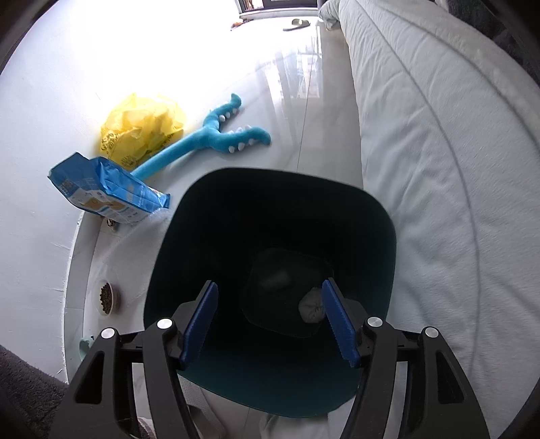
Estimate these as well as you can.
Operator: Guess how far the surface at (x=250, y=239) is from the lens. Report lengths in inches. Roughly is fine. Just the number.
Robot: 15
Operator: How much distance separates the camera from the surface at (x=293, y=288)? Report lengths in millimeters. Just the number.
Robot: 410
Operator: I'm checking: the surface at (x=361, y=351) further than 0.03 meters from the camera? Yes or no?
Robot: yes
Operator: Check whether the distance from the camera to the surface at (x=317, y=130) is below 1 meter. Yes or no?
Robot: yes
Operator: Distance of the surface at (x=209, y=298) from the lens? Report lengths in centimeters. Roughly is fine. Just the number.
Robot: 10
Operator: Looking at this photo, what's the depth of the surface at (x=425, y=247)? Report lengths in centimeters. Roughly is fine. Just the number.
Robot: 10
